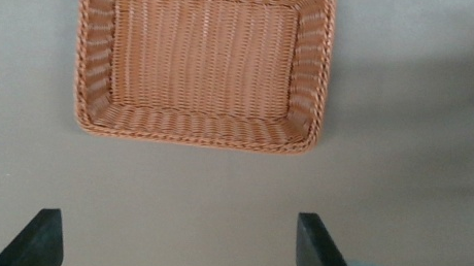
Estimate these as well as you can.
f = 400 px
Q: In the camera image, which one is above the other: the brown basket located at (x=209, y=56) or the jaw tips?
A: In the camera image, the brown basket located at (x=209, y=56) is above the jaw tips.
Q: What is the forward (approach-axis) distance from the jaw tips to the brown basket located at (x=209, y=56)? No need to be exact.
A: Around 44 centimeters to go.
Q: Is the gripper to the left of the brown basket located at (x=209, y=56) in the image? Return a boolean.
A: True
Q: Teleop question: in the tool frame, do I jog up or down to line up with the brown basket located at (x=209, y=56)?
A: Move the gripper up.
